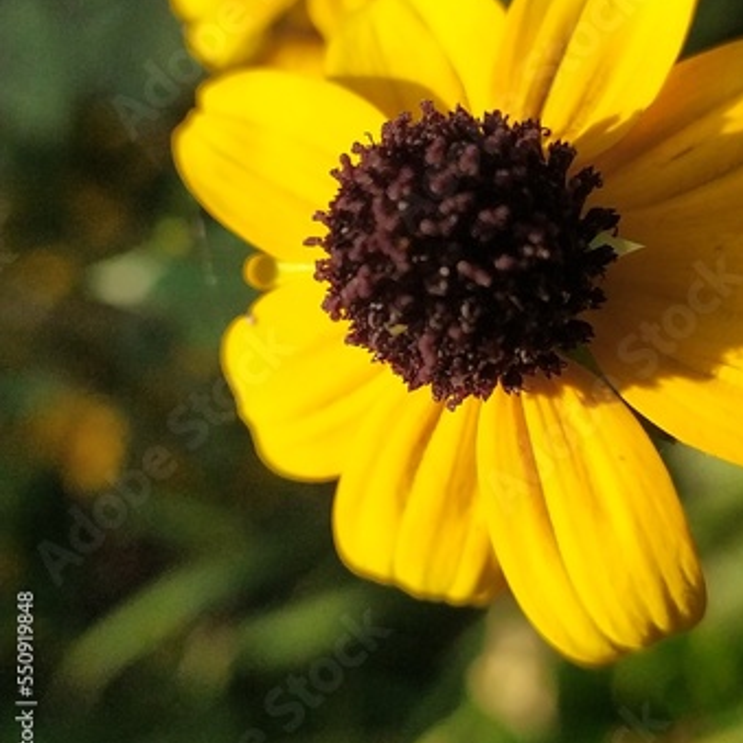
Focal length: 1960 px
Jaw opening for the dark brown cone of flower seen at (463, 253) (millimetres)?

13mm

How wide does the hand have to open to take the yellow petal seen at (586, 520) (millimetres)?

8mm

